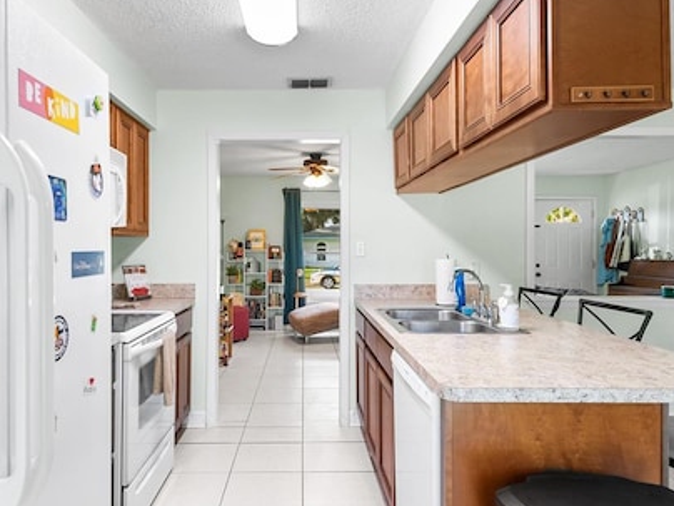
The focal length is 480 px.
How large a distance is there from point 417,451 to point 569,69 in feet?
4.16

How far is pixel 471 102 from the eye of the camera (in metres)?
2.00

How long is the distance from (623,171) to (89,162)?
26.4ft

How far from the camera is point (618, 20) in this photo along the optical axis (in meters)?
1.41

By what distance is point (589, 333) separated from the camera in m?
2.26

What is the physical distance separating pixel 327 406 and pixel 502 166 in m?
2.43

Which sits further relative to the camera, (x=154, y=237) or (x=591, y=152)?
(x=591, y=152)

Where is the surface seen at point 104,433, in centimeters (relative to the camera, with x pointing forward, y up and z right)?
(147, -56, -72)

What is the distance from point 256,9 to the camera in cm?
208

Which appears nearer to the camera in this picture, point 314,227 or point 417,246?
point 417,246

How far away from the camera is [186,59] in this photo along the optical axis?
116 inches

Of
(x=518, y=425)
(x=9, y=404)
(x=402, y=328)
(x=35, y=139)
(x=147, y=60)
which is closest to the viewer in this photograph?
(x=9, y=404)

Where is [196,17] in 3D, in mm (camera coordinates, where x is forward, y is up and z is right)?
(2406, 1214, -732)

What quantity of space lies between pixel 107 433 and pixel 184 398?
1852 millimetres

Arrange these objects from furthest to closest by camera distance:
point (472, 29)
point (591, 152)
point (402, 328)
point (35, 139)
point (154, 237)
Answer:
point (591, 152) → point (154, 237) → point (402, 328) → point (472, 29) → point (35, 139)

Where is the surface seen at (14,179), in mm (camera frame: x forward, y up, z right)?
(846, 135, -596)

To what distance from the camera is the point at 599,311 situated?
393 centimetres

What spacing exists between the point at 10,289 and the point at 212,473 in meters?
2.28

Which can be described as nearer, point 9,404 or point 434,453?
point 9,404

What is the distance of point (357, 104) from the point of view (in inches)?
141

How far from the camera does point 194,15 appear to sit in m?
2.39

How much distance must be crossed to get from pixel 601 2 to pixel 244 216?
6.85 m

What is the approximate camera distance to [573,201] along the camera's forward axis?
26.1ft
